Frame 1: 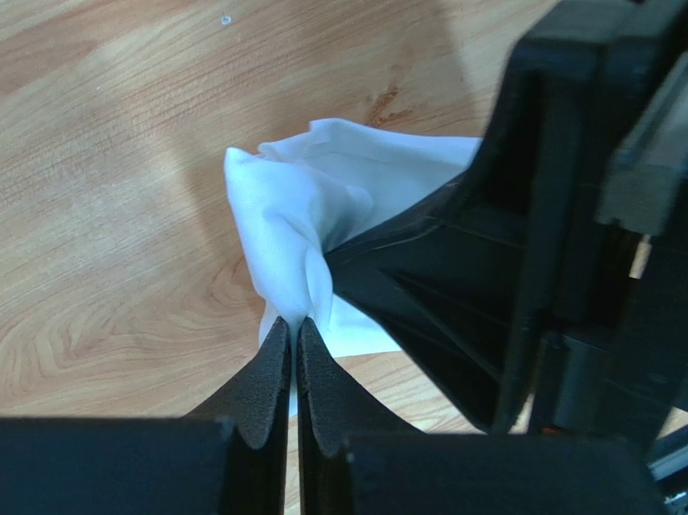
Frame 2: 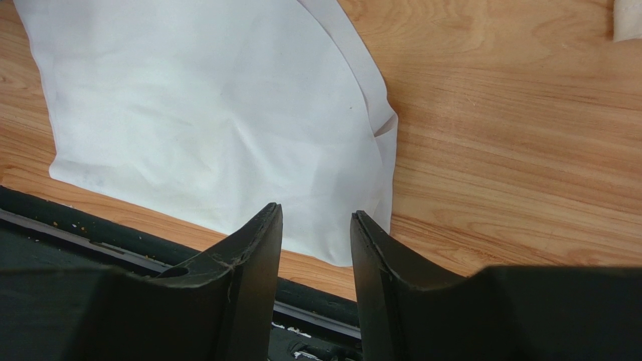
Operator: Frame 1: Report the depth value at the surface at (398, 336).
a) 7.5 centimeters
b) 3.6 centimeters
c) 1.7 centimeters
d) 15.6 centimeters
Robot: d
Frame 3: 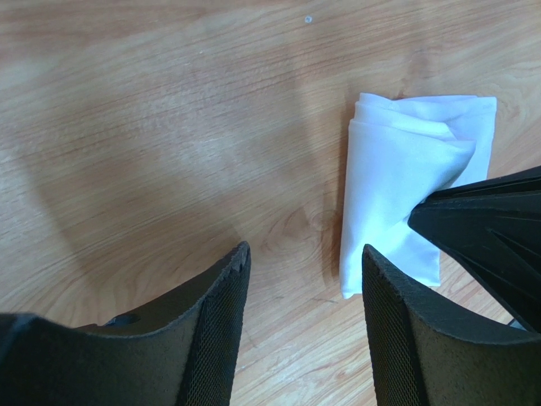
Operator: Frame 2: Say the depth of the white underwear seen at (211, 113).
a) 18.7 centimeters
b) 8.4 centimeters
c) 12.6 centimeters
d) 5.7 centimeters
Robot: a
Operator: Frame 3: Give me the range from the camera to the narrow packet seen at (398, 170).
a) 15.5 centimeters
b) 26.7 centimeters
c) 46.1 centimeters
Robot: a
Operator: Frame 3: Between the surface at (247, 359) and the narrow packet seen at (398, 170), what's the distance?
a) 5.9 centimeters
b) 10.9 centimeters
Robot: b
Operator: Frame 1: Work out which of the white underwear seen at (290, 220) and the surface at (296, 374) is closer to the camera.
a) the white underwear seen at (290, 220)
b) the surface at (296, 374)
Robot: b
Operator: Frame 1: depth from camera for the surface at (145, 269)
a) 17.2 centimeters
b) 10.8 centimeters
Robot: a
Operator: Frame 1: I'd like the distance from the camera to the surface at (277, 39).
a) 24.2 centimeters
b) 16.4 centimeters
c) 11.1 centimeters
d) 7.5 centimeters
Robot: b
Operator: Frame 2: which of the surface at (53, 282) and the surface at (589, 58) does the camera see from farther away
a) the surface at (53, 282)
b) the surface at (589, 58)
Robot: b
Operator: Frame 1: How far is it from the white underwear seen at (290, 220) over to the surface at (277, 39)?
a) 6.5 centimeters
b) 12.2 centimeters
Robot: a
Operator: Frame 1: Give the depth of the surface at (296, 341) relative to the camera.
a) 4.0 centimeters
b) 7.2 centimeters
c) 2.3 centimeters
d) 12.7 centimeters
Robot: d
